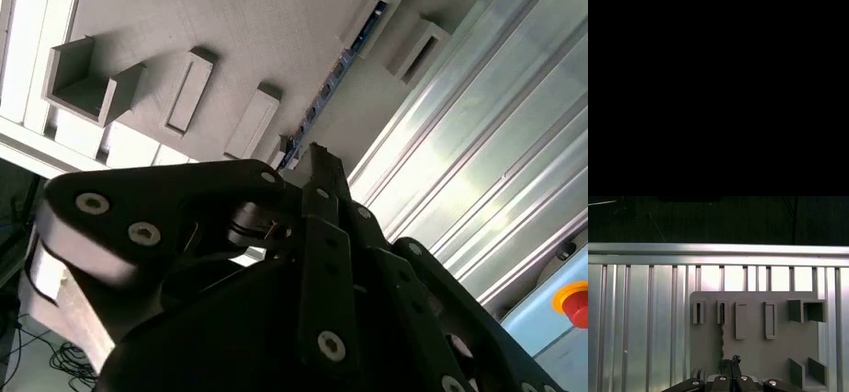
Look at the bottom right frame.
Question: Tell me if the grey holder at (751,357) is farther away than the spot at pixel (797,209). (Y/N)
Answer: N

Question: What's the 3D distance the spot at pixel (822,380) to the grey holder at (751,357)?
Answer: Close to 103 millimetres.

Question: Okay, how far behind the spot at pixel (822,380) does the spot at pixel (649,203) sit?
Answer: My estimate is 872 millimetres.

